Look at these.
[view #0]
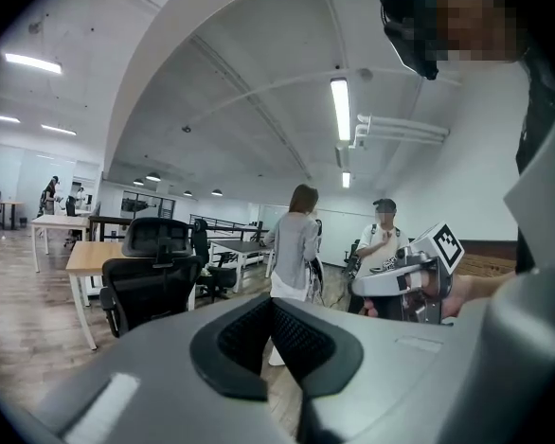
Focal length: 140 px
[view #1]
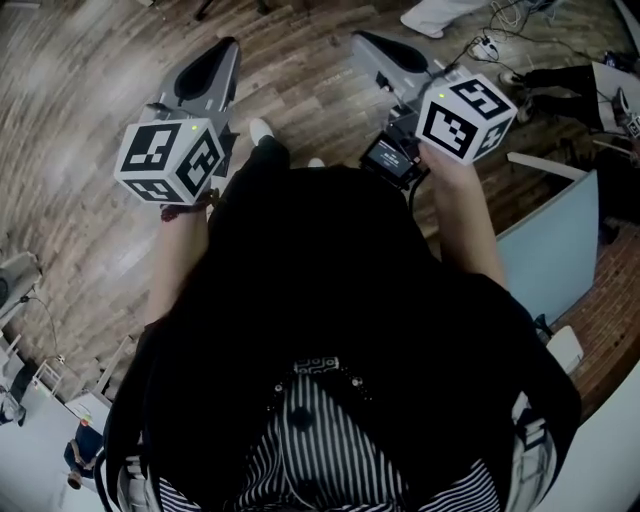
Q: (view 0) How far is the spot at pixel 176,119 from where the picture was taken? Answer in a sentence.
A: It's about 8.9 ft away.
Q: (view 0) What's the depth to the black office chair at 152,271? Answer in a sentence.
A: I'd say 1.6 ft.
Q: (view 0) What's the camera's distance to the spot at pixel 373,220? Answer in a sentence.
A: The depth is 15.7 ft.
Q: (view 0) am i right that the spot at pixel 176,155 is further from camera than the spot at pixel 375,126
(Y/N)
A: Y
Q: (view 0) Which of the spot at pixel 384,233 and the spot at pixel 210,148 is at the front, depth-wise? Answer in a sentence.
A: The spot at pixel 384,233 is closer to the camera.
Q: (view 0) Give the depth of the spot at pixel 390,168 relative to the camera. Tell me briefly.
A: 10.3 ft.
